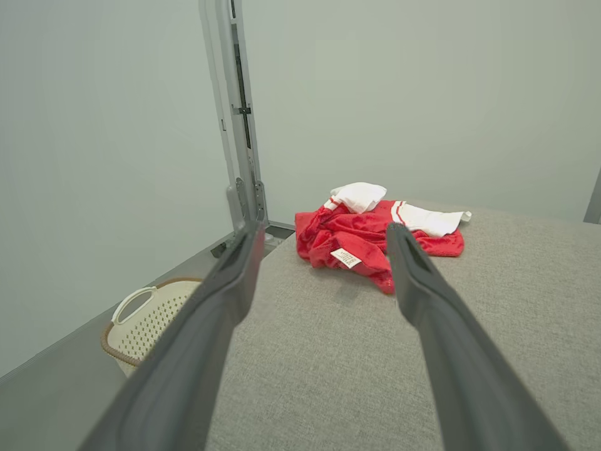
how far away is the spot at pixel [206, 250] from the spot at pixel [351, 288]
[1] 1.521 metres
[2] 0.800 metres
[2]
Depth reading at the spot at pixel [228, 136]?
[1] 1.754 metres
[2] 1.040 metres
[2]
If I'm looking through this camera, how far away is the spot at pixel [556, 317]?
[1] 0.280 metres
[2] 0.601 metres
[1]
Judging by depth only, is the spot at pixel [351, 288] nearer to the viewer than the spot at pixel [31, 426]?
[1] No
[2] Yes
[2]
